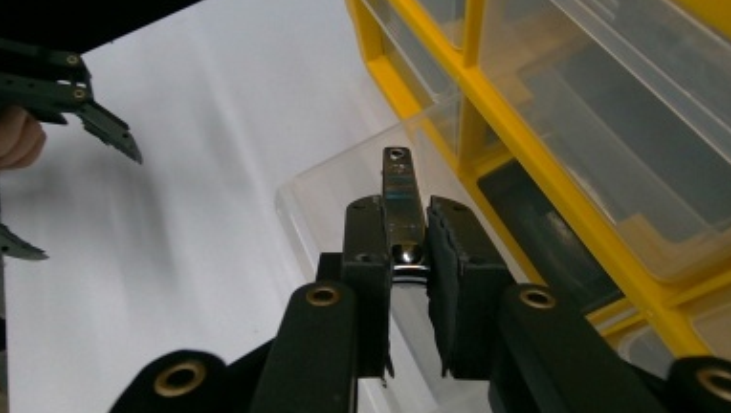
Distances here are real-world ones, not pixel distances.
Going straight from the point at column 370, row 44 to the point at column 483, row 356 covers 29 cm.
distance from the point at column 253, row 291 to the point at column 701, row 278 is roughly 24 cm
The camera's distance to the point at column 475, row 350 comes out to 7 cm.
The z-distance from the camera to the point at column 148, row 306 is 29 cm.
